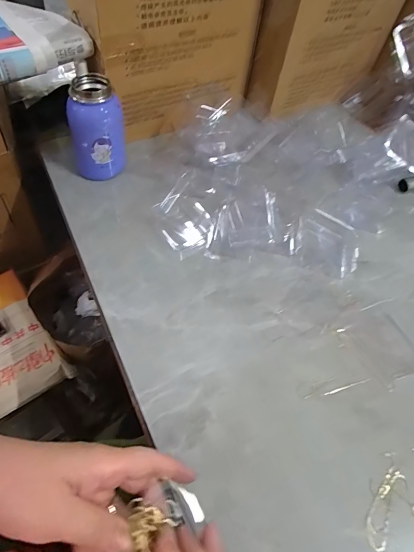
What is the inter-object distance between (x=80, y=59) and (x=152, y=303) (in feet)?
1.209

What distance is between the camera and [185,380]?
37.6 centimetres

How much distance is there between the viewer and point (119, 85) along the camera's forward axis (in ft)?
1.578

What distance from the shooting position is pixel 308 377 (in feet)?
1.292

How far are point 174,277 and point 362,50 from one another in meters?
0.596

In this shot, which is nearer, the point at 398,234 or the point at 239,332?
the point at 239,332

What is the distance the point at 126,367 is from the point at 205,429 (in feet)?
0.317

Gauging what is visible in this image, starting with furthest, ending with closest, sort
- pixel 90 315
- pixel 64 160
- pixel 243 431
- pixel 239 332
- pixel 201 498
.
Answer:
pixel 90 315 > pixel 64 160 > pixel 239 332 > pixel 243 431 > pixel 201 498

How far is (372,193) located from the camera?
1.844 feet

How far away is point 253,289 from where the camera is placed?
44.4cm

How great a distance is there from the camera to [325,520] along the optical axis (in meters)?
0.334

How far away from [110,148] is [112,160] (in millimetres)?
23

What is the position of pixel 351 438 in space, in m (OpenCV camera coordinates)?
(0.131, 0.143, 0.367)

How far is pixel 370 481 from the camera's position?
0.353m

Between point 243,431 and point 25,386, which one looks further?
point 25,386

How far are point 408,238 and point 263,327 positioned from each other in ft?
0.923

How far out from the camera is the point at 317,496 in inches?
13.42

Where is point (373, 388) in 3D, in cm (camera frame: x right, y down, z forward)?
(16.7, 10.7, 39.5)

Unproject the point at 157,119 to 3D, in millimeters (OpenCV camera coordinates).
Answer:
(-88, -279, 570)

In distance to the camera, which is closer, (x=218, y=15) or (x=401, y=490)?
(x=401, y=490)

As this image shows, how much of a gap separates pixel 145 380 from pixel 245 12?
555mm

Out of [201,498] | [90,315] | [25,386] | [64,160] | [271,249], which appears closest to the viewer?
[201,498]

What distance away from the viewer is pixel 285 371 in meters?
0.394
